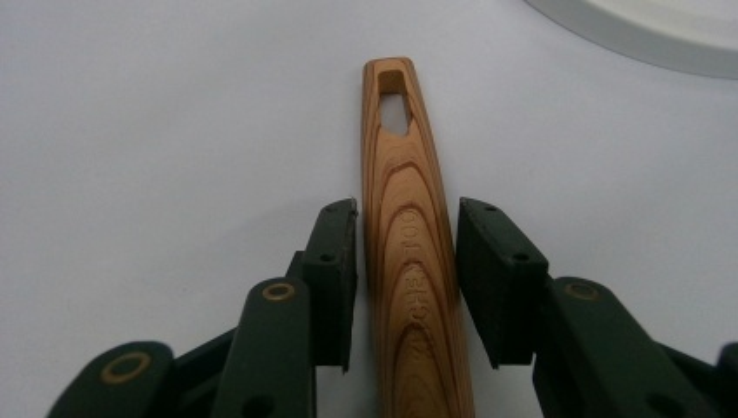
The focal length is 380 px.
0.07 m — is the point at (x=46, y=347) closer than that to the camera? -> no
What's the camera depth reading for the point at (x=618, y=101) (meters)? -> It's roughly 0.120 m from the lens.
For the log: distance between the point at (x=658, y=65) and the point at (x=512, y=147) (meters)? -> Somewhere around 0.057 m.
At what distance from the camera does the point at (x=453, y=103) appear (meters)? -> Somewhere near 0.121 m.
Along the viewing direction, how far away is the point at (x=288, y=108) (meters)? -> About 0.122 m.
Estimate how far from the lens the point at (x=658, y=65) is. In meters, please. -> Roughly 0.122 m.
